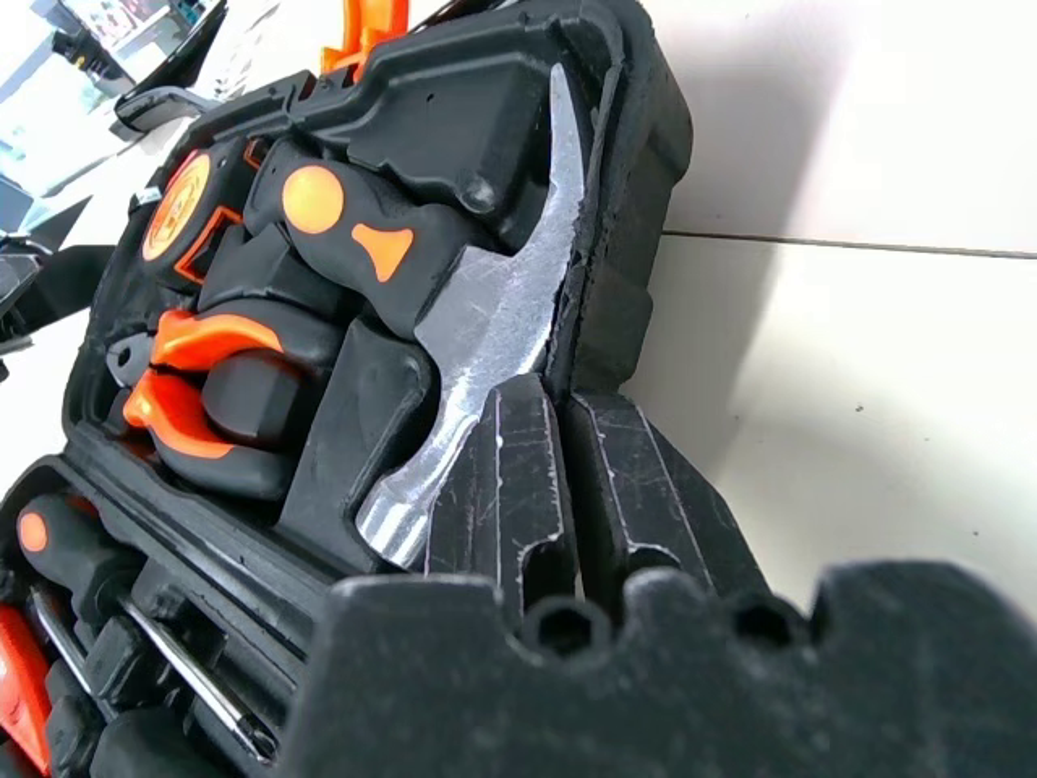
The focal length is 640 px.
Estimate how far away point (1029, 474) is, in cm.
9.0
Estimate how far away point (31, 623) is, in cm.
20.9
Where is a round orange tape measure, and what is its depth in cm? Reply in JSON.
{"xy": [182, 198], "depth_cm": 23.1}
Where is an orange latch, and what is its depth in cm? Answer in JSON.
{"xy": [379, 25], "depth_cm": 19.4}
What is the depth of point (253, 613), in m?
0.135
